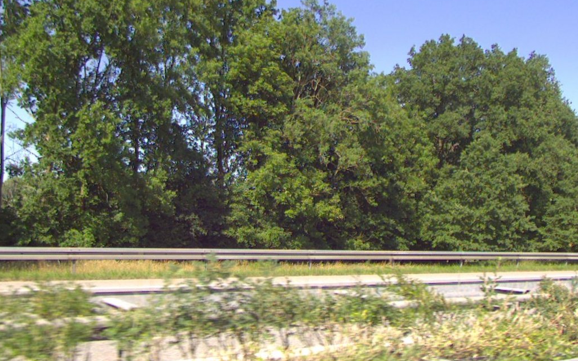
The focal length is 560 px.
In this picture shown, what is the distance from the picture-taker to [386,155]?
181 feet

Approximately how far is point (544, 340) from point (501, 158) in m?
50.0

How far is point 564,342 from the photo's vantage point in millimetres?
3891

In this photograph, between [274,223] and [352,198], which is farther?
[352,198]

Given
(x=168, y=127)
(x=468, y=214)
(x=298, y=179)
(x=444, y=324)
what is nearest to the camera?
(x=444, y=324)

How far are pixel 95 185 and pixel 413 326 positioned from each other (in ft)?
146

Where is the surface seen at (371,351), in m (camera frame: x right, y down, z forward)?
(0.44, 0.89, 2.99)

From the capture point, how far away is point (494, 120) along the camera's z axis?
59.3 m

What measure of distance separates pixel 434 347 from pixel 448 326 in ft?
1.98

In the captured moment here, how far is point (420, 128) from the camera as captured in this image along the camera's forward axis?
59687mm

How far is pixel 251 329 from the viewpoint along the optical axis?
128 inches

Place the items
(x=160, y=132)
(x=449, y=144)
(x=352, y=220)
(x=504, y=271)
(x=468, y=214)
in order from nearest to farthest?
(x=504, y=271) < (x=160, y=132) < (x=468, y=214) < (x=352, y=220) < (x=449, y=144)

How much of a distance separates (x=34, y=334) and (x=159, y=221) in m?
39.4

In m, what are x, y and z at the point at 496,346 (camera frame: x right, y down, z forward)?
(1.33, 1.03, 3.68)

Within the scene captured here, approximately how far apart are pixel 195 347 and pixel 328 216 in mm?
51729

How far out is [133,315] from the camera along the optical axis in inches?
112

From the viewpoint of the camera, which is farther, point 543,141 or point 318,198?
point 543,141

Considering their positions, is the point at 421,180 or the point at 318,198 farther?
the point at 421,180

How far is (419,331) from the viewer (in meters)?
4.00

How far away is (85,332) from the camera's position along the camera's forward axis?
2.84 meters

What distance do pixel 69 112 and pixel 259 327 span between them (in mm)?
34366

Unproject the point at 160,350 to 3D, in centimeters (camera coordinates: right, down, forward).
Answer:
(-70, 89, 291)

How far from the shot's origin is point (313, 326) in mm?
3503
